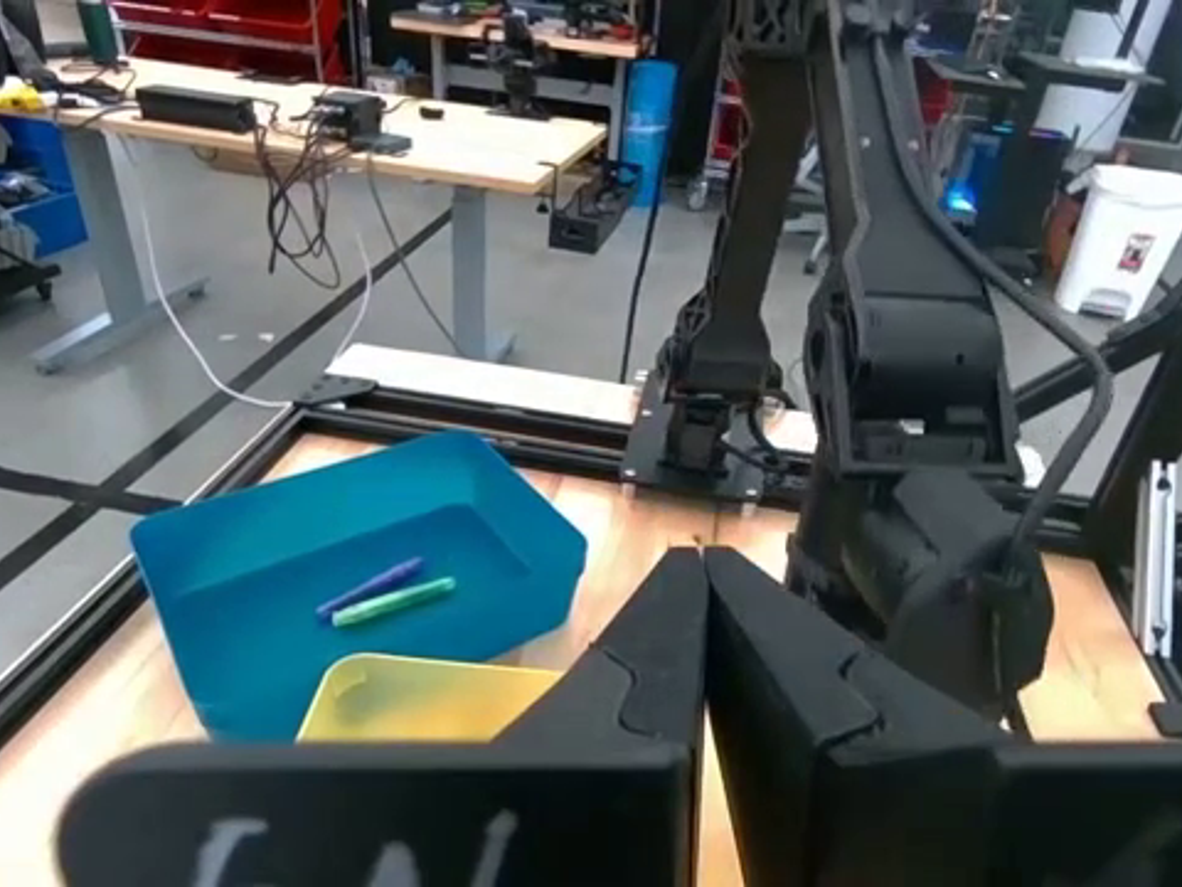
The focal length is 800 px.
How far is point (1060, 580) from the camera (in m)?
0.67
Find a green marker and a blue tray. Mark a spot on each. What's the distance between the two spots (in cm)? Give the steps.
Green marker: at (385, 602), depth ~ 56.0 cm
Blue tray: at (235, 580), depth ~ 58.0 cm
Gap across the image ~ 11.8 cm
Depth gap = 58.0 - 56.0 = 2.0 cm
Straight-line distance = sqrt(gap across the image**2 + depth gap**2) = sqrt(11.8**2 + 2.0**2) = 12.0 cm
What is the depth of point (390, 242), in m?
3.63
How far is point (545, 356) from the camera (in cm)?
291.4
